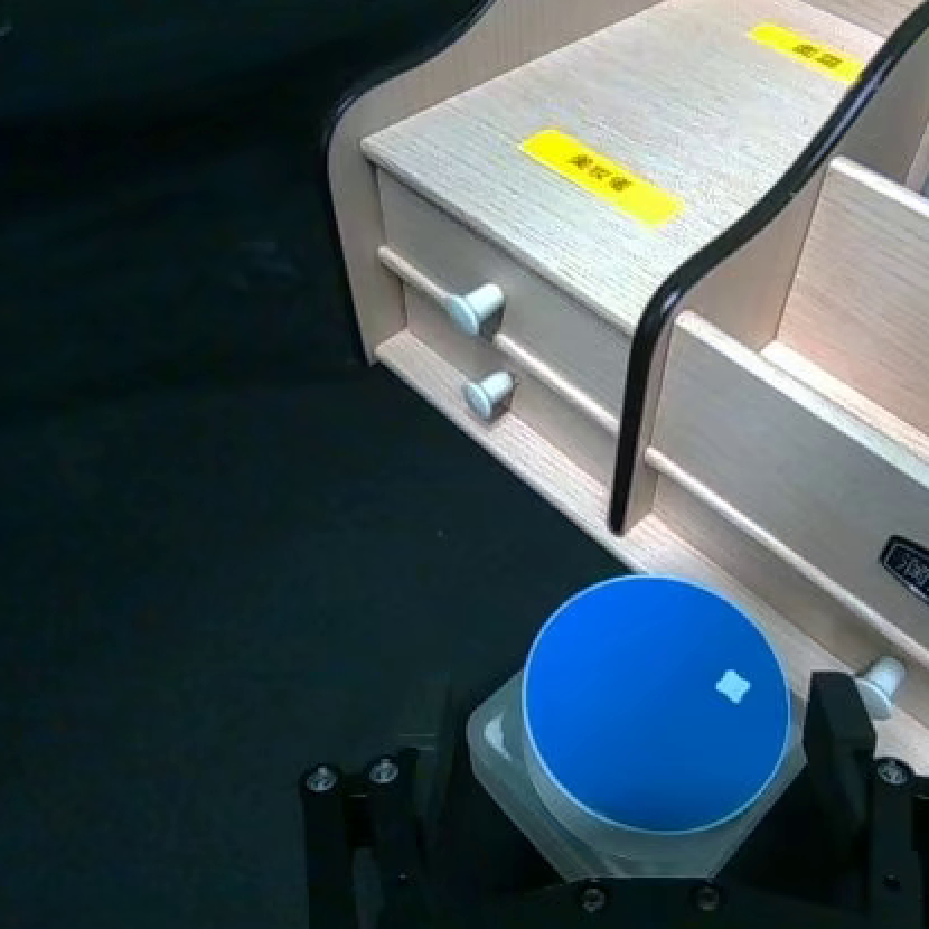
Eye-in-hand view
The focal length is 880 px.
width of the blue lid at (x=652, y=688)	5.2 centimetres
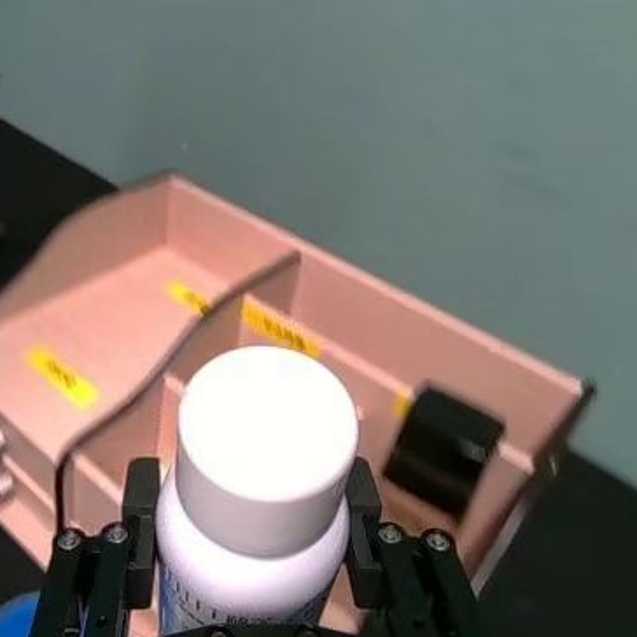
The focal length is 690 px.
width of the white cap at (x=268, y=431)	3.1 centimetres
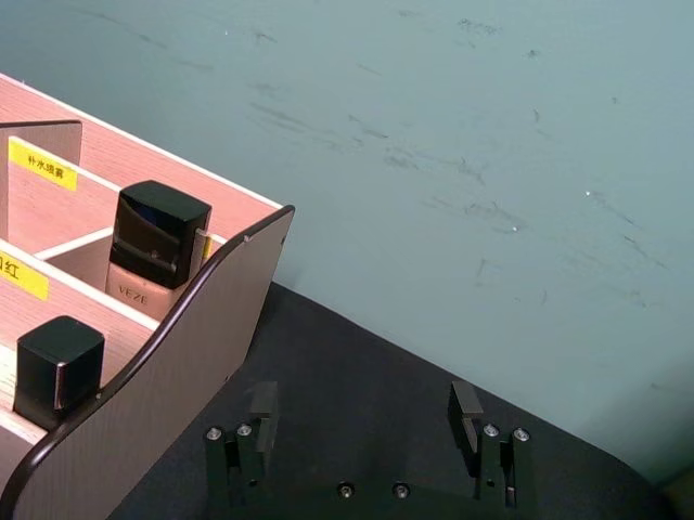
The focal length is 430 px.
width of the cap at (x=159, y=219)	3.9 centimetres
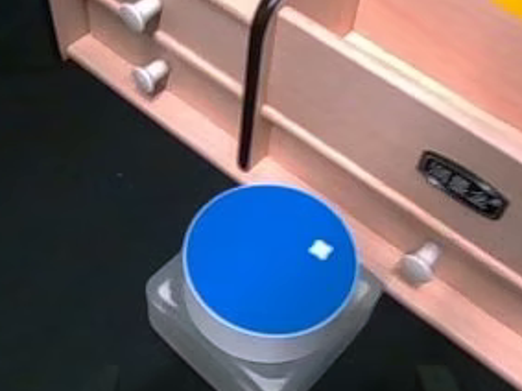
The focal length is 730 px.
width of the round blue lid at (x=268, y=249)	5.2 centimetres
